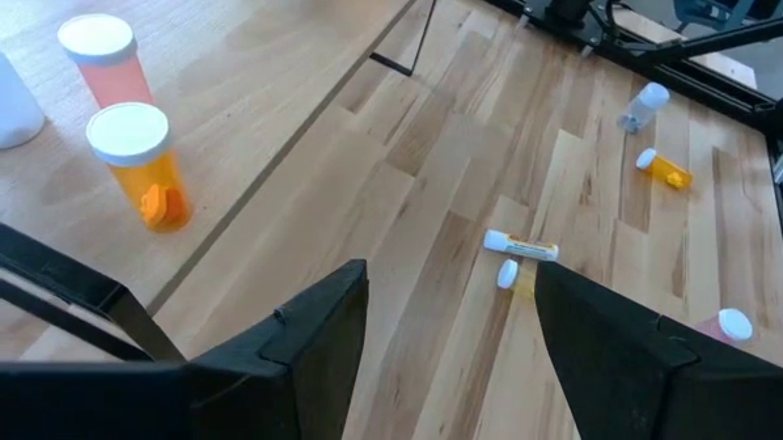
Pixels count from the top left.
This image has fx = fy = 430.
- Find: distance between gripper tips and the pinkish bottle @ (97, 39). (Unit: mm) Tell me briefly.
- The pinkish bottle @ (97, 39) is 181 mm away.
- Tell me the distance from the viewpoint to the white cap @ (128, 138). (Unit: mm) Tell me briefly.
- I'd estimate 153 mm.
- I'm aiming for the white cap @ (128, 138): left or right from here? Tell me briefly.
- I'm going with left.
